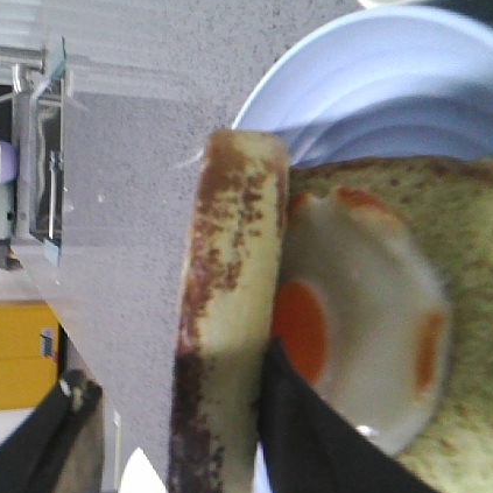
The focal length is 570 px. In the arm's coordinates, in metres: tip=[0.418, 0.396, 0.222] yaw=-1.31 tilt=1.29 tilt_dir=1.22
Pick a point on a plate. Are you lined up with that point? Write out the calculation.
Plate: pixel (391, 81)
Spot straight below the gripper: (200, 410)
Offset right in the image ≈ -0.020 m, ignoring height (the point only appears right of the landing spot because of the viewpoint)
Offset up in the image ≈ 0.096 m
Image right, in the arm's axes = (cos(yaw), sin(yaw)) = (cos(-1.31), sin(-1.31)) = (0.258, -0.966)
Image up, in the arm's axes = (-sin(yaw), cos(yaw)) = (0.966, 0.258)
Move = offset right × image right + offset up × image up = -0.020 × (0.258, -0.966) + 0.096 × (0.966, 0.258) = (0.088, 0.044) m
Target = tip + move = (0.418, 0.396) + (0.088, 0.044) = (0.506, 0.440) m
Length of the move = √(0.088² + 0.044²) = 0.098 m
Lined up (within 0.02 m)? 0.098 ≥ 0.02, so no
